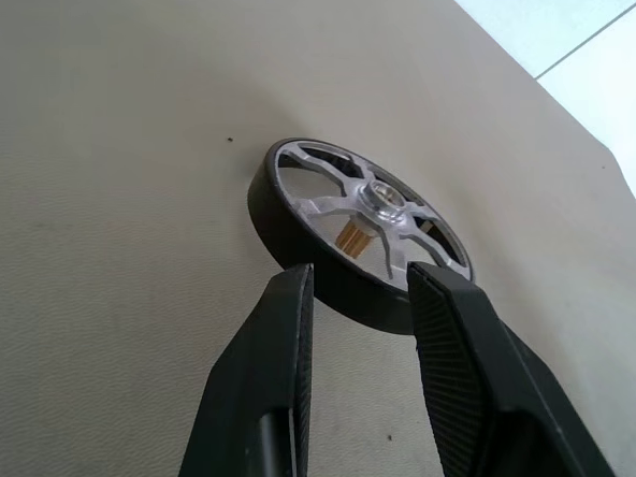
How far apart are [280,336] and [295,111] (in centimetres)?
19.9

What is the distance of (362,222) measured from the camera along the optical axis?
0.161 m

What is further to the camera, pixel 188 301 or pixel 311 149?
pixel 311 149

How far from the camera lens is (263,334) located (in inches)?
2.68

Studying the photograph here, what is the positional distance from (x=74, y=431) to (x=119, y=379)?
0.017m

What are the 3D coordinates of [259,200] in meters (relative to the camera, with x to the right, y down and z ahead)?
(-0.021, -0.014, 0.150)

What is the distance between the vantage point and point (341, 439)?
0.148m

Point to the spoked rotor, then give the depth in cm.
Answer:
(359, 227), 16.3 cm

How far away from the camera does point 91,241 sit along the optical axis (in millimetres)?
134

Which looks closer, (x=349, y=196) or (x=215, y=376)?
(x=215, y=376)

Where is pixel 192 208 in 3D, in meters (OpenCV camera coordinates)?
(-0.049, -0.012, 0.165)

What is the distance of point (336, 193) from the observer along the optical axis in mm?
201

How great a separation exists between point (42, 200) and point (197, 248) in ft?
0.171

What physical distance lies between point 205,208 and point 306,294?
0.321 ft

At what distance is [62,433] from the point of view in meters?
0.103

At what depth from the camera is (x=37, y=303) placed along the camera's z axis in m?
0.116

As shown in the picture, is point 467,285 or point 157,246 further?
point 157,246

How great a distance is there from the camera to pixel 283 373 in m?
0.061
